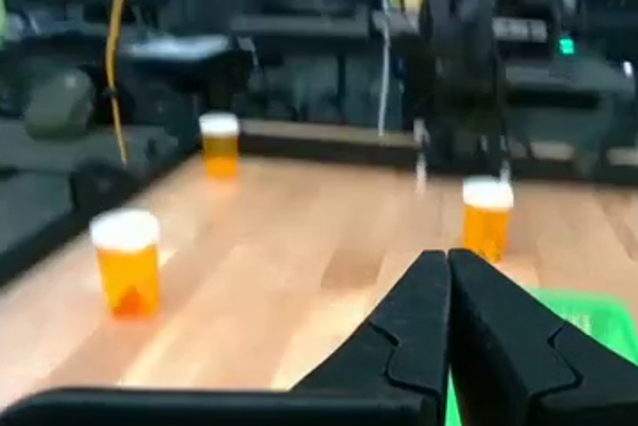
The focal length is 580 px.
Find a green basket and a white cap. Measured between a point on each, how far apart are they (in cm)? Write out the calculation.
Green basket: pixel (594, 312), depth ≈ 36.8 cm
White cap: pixel (125, 227), depth ≈ 42.7 cm
Difference in the image plane ≈ 33.1 cm
Depth difference = 42.7 - 36.8 = 5.9 cm
Straight-line distance = √(difference in the image plane² + depth difference²) = √(33.1² + 5.9²) = 33.6 cm
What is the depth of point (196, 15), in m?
3.46
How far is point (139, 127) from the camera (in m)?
3.53
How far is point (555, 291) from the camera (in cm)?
49.7
